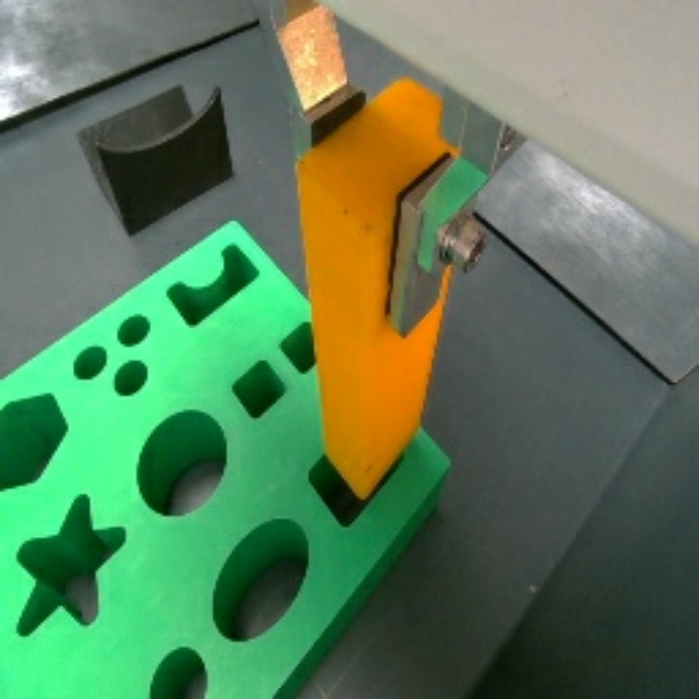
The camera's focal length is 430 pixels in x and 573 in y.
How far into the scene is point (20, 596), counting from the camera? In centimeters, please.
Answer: 21.7
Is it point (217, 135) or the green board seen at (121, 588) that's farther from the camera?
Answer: point (217, 135)
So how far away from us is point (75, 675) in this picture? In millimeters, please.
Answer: 202
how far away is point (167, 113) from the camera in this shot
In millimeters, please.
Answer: 479
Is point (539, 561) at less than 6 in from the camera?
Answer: No
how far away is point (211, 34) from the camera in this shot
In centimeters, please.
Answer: 60.9
